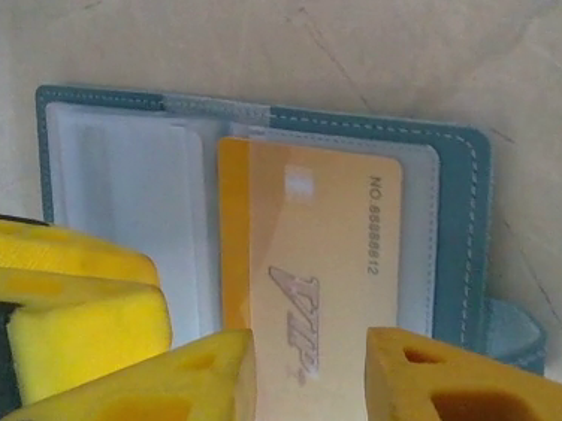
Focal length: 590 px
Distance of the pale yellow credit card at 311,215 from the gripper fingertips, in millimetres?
Looks like 61 millimetres.

